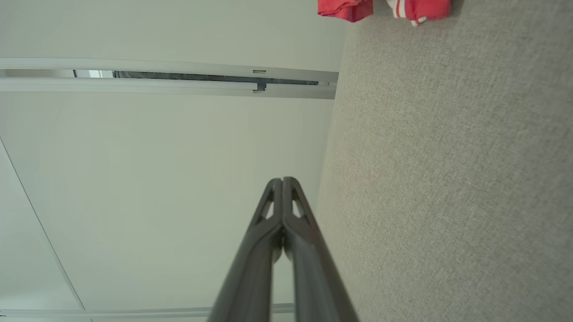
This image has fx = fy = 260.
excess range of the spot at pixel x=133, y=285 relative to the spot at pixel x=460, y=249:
86.9 cm.
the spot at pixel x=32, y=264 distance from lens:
90.4 cm.
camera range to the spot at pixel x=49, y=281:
95.9 cm.
